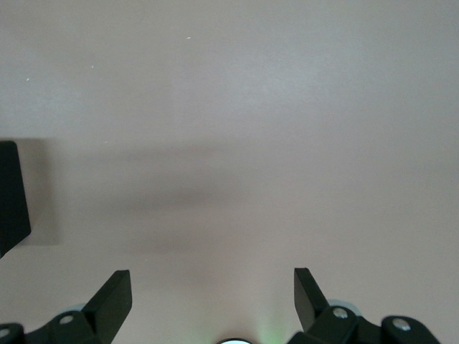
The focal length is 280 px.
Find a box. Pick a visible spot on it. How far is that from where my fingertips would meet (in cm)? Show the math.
Where the fingertips would meet: at (213, 274), depth ≈ 16.4 cm
Box: at (11, 194), depth ≈ 58.6 cm
Forward = object depth - fingertip depth = 58.6 - 16.4 = 42.2 cm
Right of the fingertips ≈ -45.7 cm
Down from the fingertips ≈ -1.4 cm
Straight-line distance = √(forward² + right² + down²) = √(42.2² + (-45.7)² + (-1.4)²) = 62.2 cm
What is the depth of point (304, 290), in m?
0.125
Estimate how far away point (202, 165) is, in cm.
61.8
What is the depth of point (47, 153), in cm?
61.6
